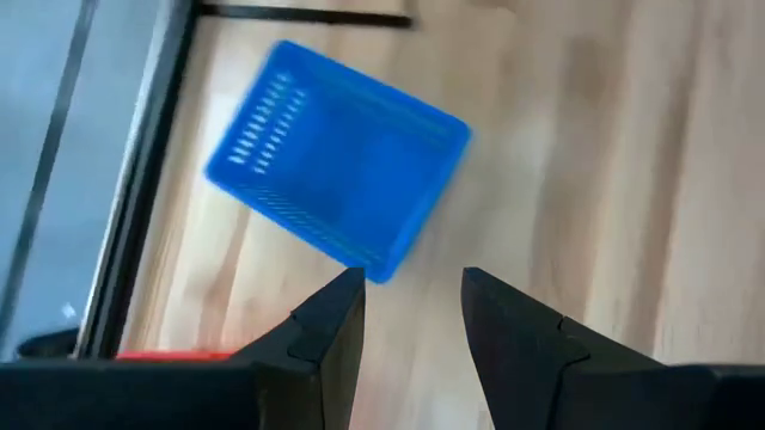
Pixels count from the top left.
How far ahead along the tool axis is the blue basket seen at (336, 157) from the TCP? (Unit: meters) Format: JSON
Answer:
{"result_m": 0.215}
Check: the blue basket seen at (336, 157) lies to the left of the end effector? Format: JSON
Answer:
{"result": true}
